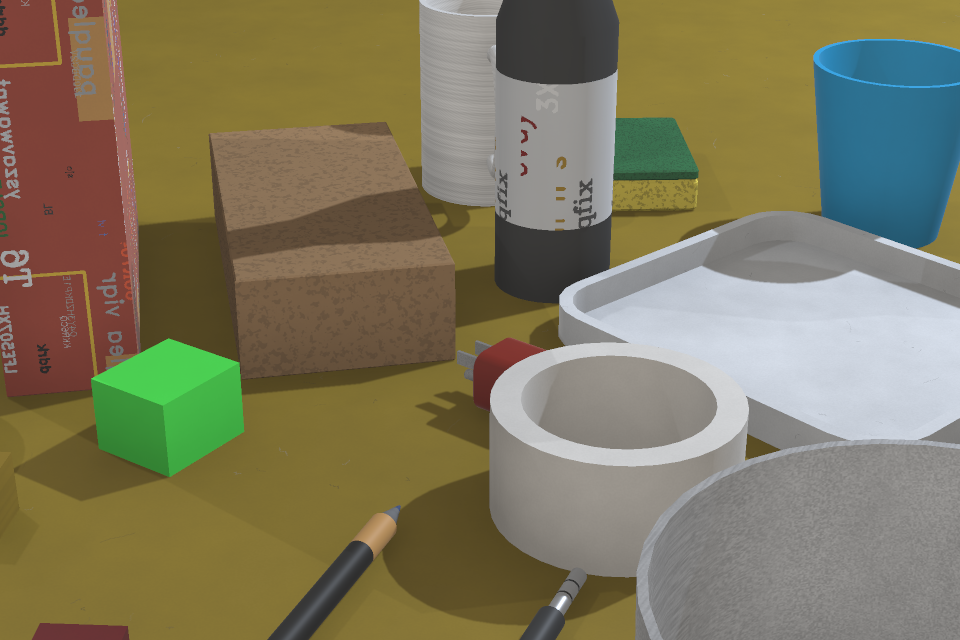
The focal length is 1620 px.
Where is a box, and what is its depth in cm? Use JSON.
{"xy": [329, 252], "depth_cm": 75.2}
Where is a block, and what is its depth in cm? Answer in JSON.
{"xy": [168, 406], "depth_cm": 65.6}
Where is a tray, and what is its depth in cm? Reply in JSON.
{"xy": [795, 325], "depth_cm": 79.1}
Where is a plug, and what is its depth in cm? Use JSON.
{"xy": [556, 609], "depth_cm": 56.8}
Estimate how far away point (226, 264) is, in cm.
80.6
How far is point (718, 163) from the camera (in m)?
1.006
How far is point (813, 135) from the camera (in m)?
1.053
